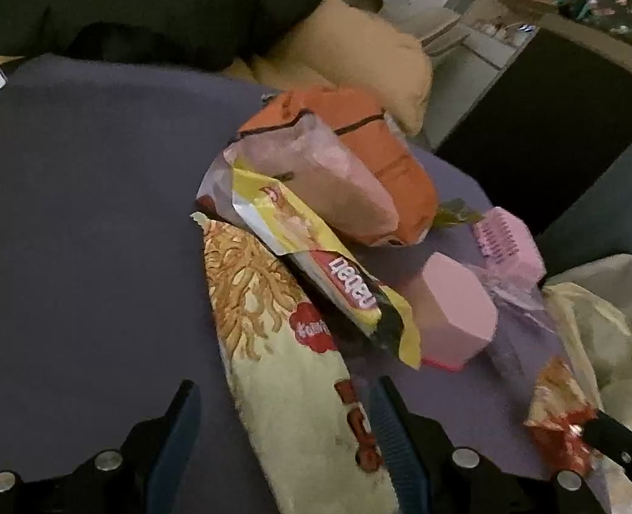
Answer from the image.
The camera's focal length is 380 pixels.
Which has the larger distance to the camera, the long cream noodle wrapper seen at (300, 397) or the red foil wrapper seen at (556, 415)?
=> red foil wrapper
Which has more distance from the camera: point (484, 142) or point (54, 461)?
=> point (484, 142)
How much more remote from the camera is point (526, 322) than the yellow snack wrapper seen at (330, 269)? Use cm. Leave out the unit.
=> 14.5
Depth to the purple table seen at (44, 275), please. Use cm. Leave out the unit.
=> 13.2
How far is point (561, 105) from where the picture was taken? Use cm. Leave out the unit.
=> 52.5
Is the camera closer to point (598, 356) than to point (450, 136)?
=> Yes
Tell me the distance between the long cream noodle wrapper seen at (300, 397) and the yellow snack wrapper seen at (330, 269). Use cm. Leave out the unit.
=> 5.5
